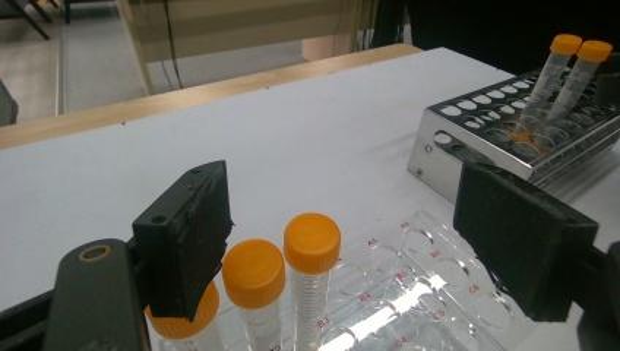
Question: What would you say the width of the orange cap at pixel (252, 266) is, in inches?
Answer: It measures about 0.8 inches.

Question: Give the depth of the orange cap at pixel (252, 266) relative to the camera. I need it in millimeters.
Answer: It's 103 millimeters away.

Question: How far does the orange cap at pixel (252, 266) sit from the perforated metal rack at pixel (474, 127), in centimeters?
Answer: About 23.5 centimeters apart.

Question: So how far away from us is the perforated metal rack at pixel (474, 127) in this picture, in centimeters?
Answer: 26.3 centimeters from the camera.

